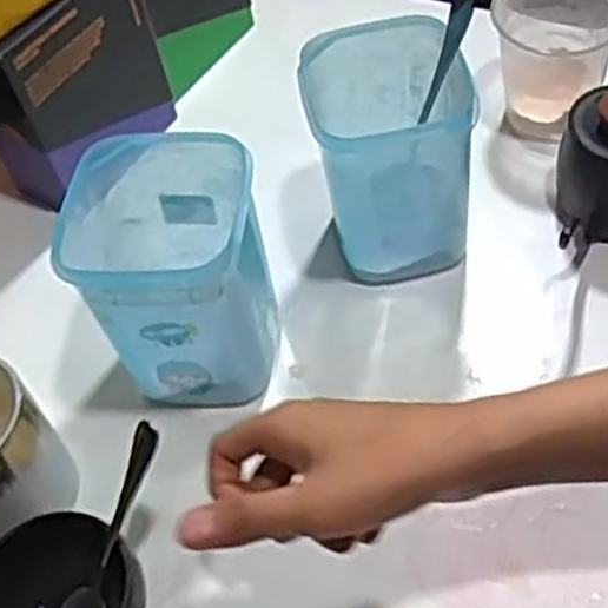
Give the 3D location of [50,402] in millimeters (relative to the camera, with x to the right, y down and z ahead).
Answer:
(-154, 57, 624)

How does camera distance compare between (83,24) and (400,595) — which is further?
(83,24)

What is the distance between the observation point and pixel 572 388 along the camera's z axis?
1.373 feet

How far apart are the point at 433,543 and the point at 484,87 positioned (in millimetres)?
348

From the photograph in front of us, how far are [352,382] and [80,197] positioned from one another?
7.79 inches

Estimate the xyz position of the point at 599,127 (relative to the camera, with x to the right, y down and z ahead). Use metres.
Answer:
(0.186, -0.109, 0.571)

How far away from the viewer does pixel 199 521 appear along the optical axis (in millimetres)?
437

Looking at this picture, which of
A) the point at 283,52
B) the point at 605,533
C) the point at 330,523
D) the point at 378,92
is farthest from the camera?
the point at 283,52

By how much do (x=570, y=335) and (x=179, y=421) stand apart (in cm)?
24.8

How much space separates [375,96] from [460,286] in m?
0.140

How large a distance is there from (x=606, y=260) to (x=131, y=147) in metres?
0.312

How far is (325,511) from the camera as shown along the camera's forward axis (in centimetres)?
41.4

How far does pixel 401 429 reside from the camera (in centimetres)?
42.5

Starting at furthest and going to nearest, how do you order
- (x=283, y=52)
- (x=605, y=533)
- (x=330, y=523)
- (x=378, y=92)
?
(x=283, y=52)
(x=378, y=92)
(x=605, y=533)
(x=330, y=523)

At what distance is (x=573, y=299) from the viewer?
609 millimetres

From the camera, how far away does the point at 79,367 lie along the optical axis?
630mm

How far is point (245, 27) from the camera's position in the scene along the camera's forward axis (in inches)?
30.30

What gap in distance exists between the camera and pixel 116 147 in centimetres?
53.4

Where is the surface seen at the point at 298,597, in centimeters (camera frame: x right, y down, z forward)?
(0.0, 15.0, 53.4)

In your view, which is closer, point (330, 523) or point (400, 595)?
point (330, 523)

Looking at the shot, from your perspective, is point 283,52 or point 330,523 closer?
point 330,523

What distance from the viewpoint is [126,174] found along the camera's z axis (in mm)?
554

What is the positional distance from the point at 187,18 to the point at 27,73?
7.71 inches
